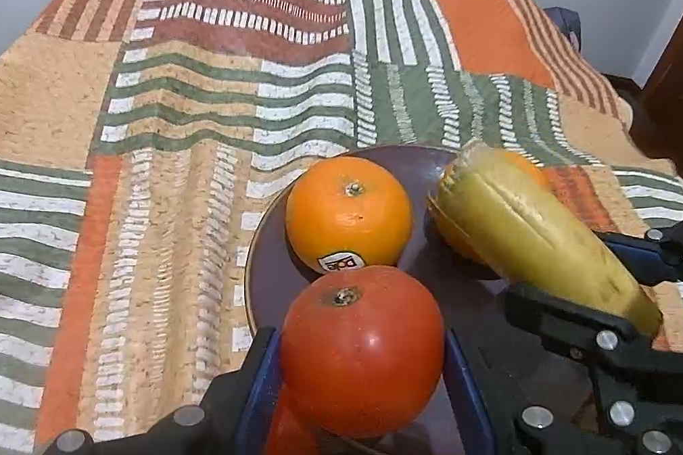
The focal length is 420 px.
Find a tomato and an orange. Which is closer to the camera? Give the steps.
Tomato: at (362, 337), depth ~ 10.1 cm
Orange: at (347, 211), depth ~ 18.6 cm
Compare the depths: 10.1 < 18.6
Closer: tomato
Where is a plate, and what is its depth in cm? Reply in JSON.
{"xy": [464, 287], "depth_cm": 22.0}
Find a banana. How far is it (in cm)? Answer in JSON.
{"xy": [493, 211], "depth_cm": 14.1}
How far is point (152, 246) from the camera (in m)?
0.210
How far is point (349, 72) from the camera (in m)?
0.308
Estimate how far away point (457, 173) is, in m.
0.147
